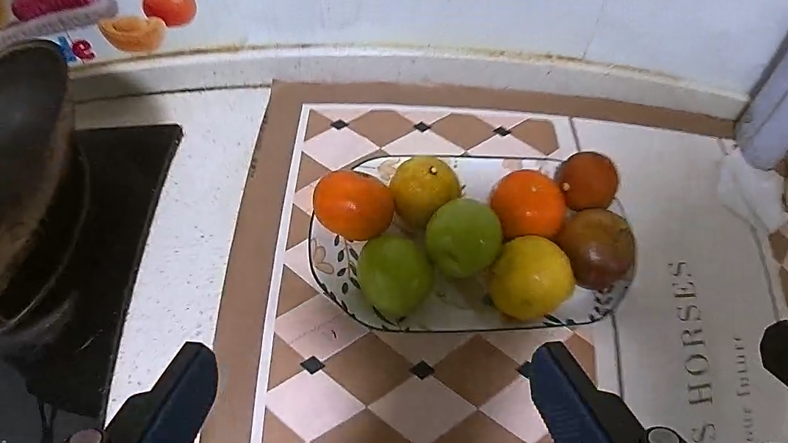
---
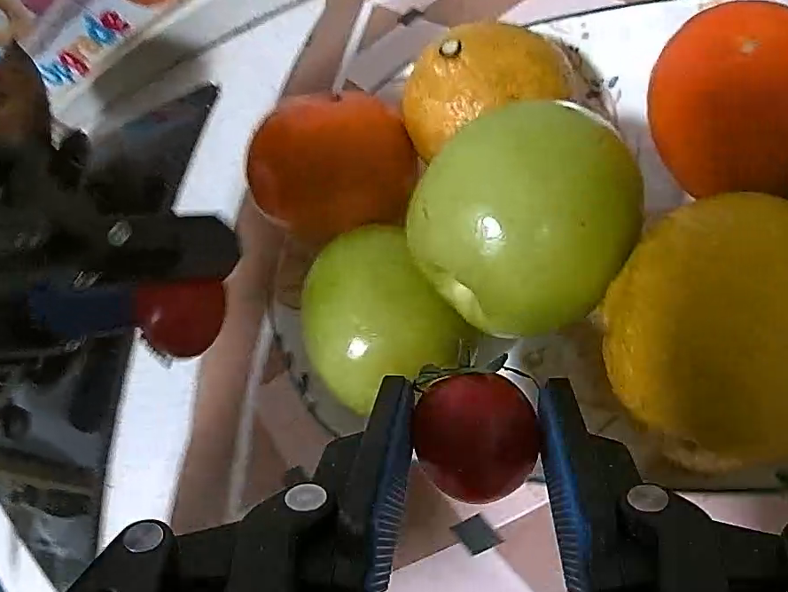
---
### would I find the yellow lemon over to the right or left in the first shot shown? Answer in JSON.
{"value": "right"}

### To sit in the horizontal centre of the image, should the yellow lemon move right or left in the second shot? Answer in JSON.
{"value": "left"}

